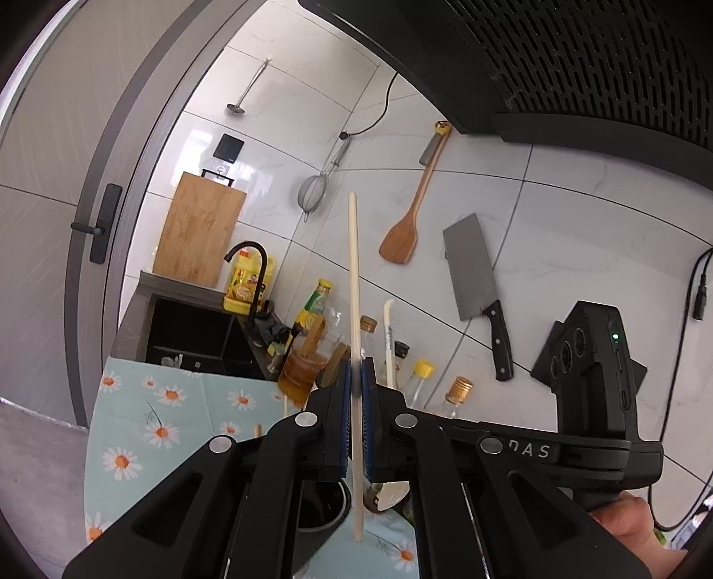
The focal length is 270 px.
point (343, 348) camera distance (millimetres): 498
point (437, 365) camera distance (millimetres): 466
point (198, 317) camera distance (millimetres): 846
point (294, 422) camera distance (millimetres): 77
